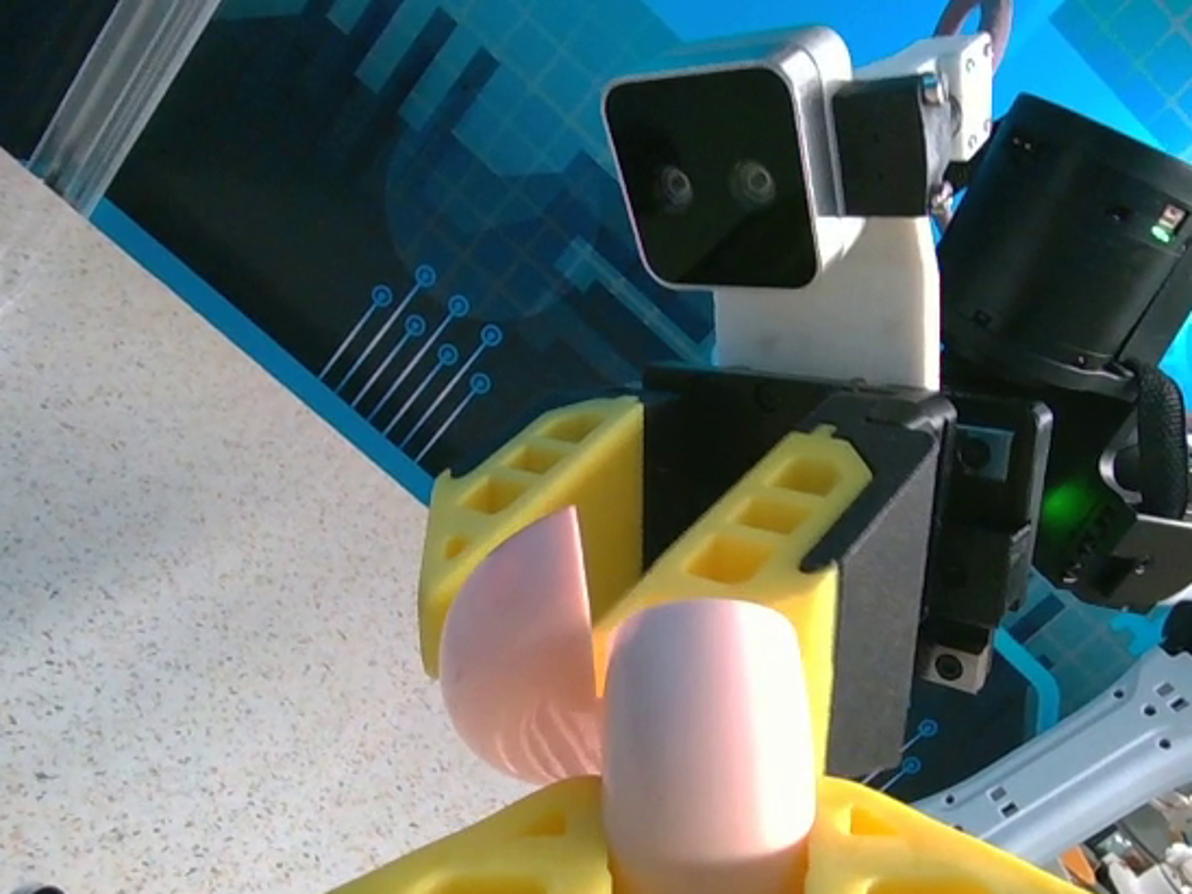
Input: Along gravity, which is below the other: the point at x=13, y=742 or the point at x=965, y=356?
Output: The point at x=13, y=742
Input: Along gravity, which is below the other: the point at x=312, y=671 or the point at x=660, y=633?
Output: The point at x=312, y=671
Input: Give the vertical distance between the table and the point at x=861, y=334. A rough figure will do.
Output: 13 inches
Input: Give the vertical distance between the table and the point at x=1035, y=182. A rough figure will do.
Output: 15 inches
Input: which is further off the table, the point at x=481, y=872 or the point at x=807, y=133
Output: The point at x=807, y=133
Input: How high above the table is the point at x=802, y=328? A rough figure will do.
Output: 13 inches
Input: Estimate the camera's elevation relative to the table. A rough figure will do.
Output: 13 inches
